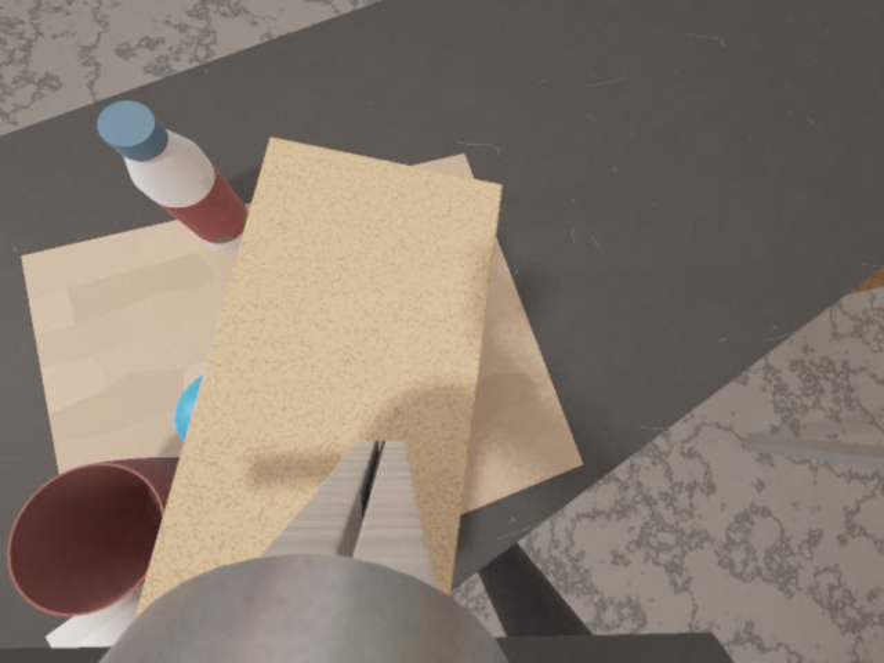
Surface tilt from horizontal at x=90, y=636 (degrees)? 17
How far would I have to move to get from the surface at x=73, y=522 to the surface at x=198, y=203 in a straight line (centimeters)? 22.1
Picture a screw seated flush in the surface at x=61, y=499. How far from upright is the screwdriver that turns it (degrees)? 85
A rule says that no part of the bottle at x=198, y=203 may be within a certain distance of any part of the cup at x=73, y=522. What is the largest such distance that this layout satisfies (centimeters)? 16.8
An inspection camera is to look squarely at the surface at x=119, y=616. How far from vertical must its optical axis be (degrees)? 49
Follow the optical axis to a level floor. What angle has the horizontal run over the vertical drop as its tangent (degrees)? 13
